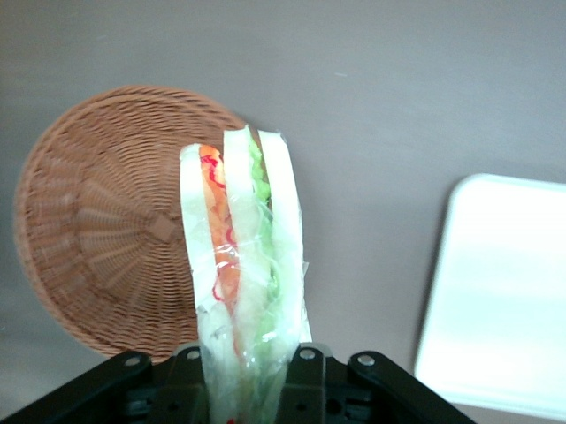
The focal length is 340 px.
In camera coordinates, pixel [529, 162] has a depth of 36.8 cm.
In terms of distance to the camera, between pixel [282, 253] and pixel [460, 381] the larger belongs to pixel [460, 381].
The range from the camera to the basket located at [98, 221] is 39.1 cm.
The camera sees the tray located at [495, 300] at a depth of 38.7 cm.
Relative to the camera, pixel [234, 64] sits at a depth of 37.2 cm.
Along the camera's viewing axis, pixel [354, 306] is 40.3 cm out.
